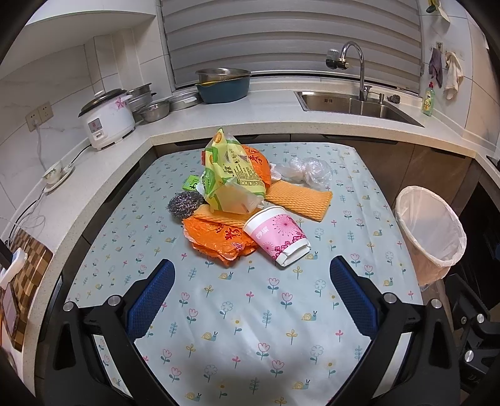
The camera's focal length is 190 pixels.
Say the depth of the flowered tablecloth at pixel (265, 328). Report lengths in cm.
Somewhere near 21.1 cm.
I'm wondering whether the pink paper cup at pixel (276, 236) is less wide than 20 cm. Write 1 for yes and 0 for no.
1
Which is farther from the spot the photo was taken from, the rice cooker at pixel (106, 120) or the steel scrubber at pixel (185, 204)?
The rice cooker, by depth.
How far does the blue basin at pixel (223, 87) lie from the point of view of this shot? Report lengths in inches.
Roughly 29.6 in from the viewpoint.
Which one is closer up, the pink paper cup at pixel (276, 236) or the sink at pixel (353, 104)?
Going with the pink paper cup.
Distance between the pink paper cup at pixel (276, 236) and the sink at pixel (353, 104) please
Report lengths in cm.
It comes to 98.3 cm.
